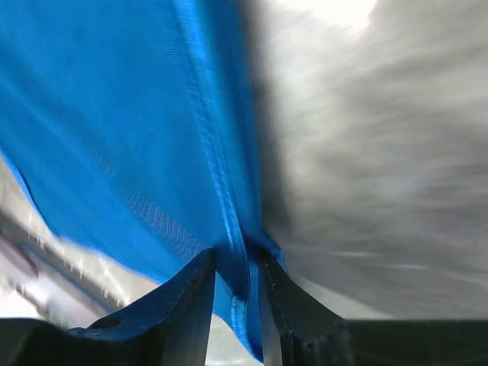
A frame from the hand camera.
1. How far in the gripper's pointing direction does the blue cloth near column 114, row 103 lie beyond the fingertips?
approximately 4 cm
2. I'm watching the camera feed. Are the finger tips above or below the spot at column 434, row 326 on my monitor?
above
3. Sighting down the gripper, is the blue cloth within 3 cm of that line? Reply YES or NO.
NO
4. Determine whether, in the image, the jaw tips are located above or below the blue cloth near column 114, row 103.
below
